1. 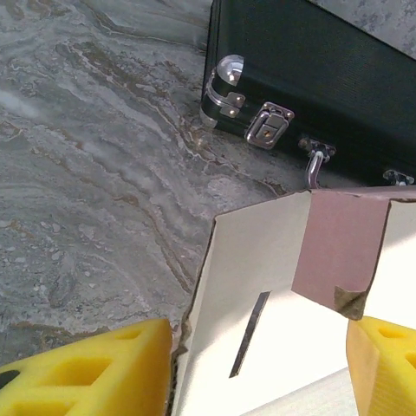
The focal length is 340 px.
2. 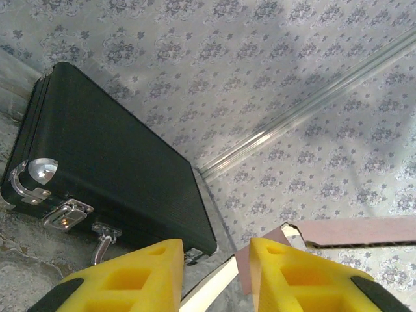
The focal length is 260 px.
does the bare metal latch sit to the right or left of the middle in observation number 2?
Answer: Left.
